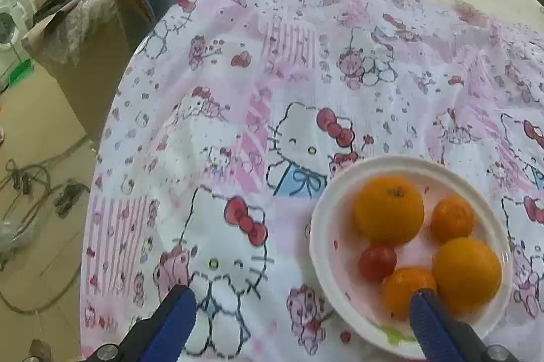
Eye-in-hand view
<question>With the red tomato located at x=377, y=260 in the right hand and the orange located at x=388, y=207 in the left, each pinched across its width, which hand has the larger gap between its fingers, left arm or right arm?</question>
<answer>left arm</answer>
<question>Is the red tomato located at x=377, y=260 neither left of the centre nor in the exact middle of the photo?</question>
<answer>yes</answer>
